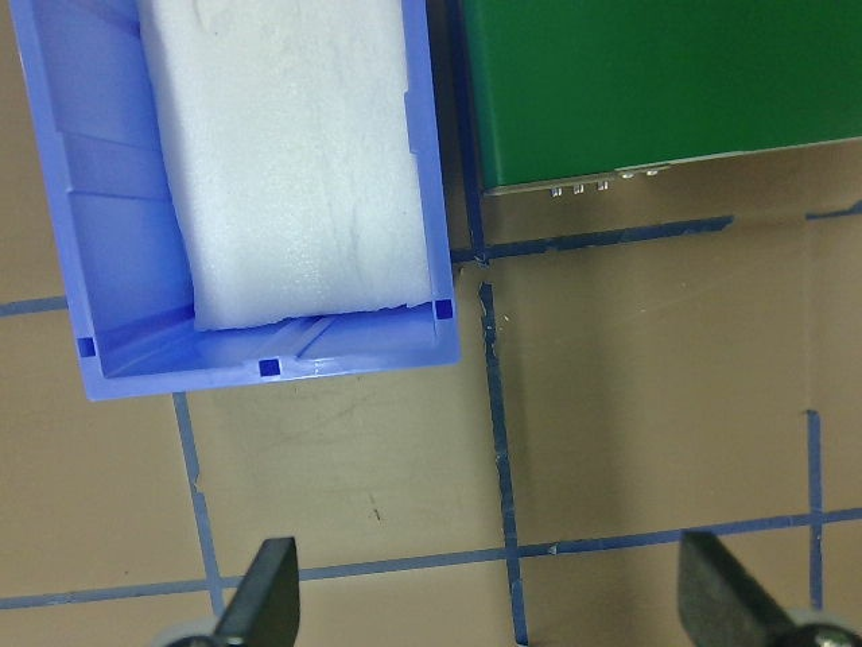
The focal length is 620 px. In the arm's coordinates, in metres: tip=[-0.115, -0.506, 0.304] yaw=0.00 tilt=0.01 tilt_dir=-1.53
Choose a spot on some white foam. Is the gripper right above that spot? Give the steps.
White foam: at (291, 165)
Going straight down, the gripper lands at: (454, 352)
Gap right in the picture ≈ -0.102 m
Gap up in the picture ≈ 0.133 m
Picture right, in the arm's axes = (cos(yaw), sin(yaw)) = (cos(0.00), sin(0.00)) = (1.000, 0.000)
Picture up, in the arm's axes = (-sin(yaw), cos(yaw)) = (0.000, 1.000)
Move = gap right × picture right + gap up × picture up = -0.102 × (1.000, 0.000) + 0.133 × (0.000, 1.000) = (-0.102, 0.133) m
New position = tip + move = (-0.115, -0.506) + (-0.102, 0.133) = (-0.217, -0.373) m
Length of the move = √((-0.102)² + 0.133²) = 0.168 m
Lined up (within 0.02 m)? 0.168 ≥ 0.02, so no
